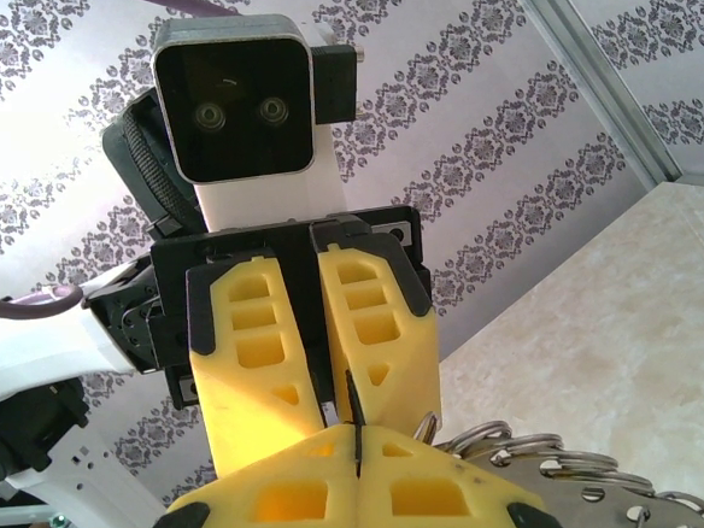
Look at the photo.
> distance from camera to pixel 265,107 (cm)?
Around 14.0 centimetres.
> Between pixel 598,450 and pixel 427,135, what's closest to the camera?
Pixel 598,450 is nearer.
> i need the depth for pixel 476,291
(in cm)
The camera is 77.0 centimetres from pixel 476,291.
